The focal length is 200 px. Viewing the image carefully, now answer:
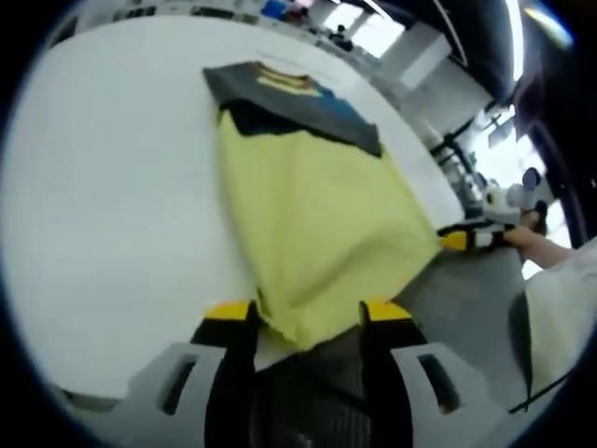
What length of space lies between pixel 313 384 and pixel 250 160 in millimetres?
192

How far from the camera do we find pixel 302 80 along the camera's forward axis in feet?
1.14

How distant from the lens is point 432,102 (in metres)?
3.57

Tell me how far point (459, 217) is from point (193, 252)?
719mm

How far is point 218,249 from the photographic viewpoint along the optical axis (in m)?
0.13

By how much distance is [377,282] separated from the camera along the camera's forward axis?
185 mm

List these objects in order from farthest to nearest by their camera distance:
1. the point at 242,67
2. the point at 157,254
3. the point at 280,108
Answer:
1. the point at 242,67
2. the point at 280,108
3. the point at 157,254

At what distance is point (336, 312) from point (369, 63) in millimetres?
2969

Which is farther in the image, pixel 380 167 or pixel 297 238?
pixel 380 167

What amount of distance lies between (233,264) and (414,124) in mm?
5440

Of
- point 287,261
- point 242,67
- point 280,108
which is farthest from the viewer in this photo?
point 242,67

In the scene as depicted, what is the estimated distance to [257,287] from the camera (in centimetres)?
12.6

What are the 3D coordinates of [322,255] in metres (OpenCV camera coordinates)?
(0.013, 0.030, 0.159)

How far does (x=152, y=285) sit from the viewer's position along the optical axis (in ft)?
0.29

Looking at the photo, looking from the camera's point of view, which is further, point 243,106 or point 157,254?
point 243,106

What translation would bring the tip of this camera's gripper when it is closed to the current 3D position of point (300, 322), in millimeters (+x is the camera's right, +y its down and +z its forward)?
(-2, 24, 3)

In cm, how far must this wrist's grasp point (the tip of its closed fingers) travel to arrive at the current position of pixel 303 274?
1.9

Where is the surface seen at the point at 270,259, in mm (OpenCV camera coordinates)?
(-24, 28, 132)

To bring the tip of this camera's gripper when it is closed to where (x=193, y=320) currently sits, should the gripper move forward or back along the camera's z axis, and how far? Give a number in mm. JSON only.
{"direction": "back", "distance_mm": 30}

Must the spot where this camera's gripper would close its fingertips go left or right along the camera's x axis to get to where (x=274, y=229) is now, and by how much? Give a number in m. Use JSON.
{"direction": "left", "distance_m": 0.021}

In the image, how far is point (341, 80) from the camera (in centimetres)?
57.4

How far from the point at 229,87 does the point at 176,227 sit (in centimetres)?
19.8

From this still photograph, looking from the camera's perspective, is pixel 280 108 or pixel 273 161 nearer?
pixel 273 161

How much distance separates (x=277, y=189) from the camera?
0.17m

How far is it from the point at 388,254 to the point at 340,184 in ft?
0.32

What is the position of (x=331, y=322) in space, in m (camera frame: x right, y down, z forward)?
(0.019, 0.081, 0.139)

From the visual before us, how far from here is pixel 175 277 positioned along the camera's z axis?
0.10m
